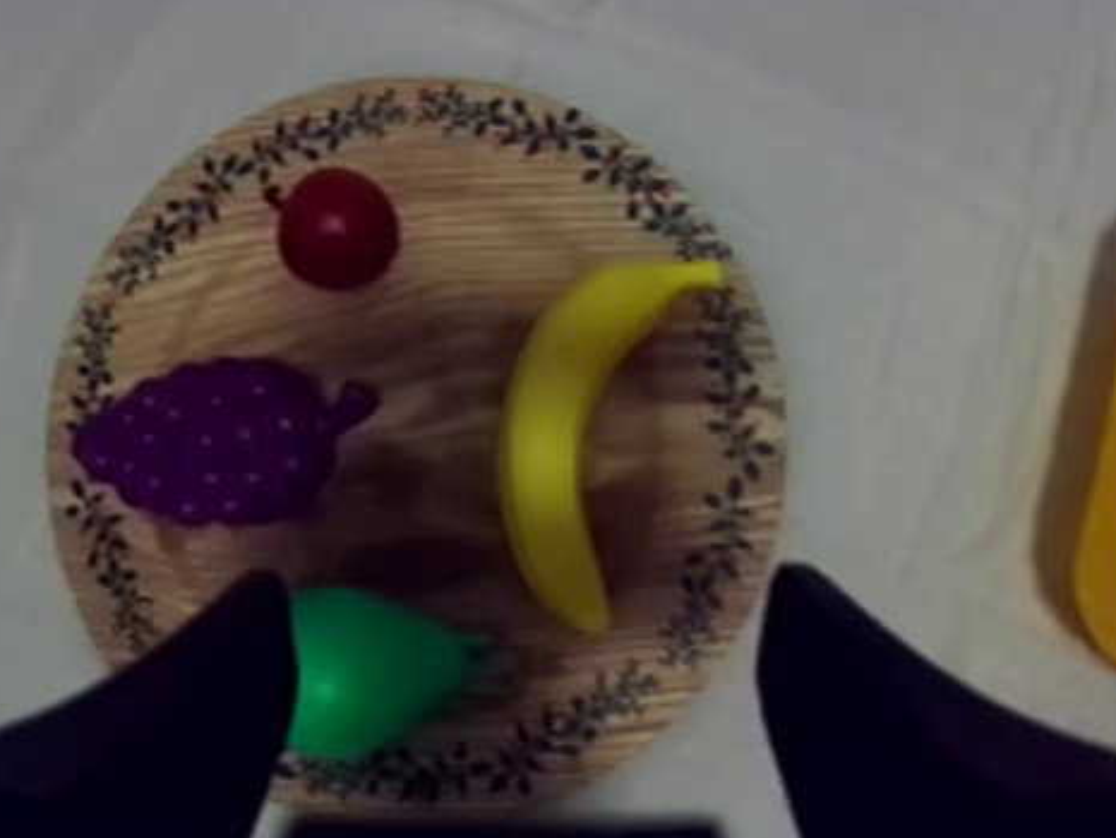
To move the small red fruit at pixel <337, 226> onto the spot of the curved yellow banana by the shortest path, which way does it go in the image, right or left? Right
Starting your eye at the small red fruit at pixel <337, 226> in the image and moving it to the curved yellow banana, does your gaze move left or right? Right
